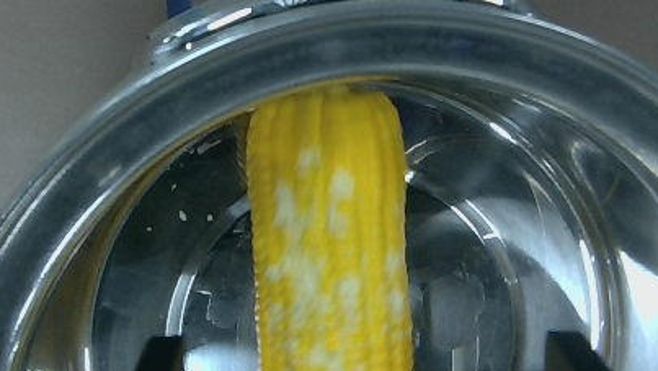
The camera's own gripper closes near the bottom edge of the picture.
Question: gripper pushed 180 mm where it points... still short of the pot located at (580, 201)? Reply YES or NO.
Answer: NO.

Question: how far to strafe and how far to raise or lower to aim at the pot
(Unit: mm) Leave out the unit. Use signs: + is right and down.
Answer: +80, -11

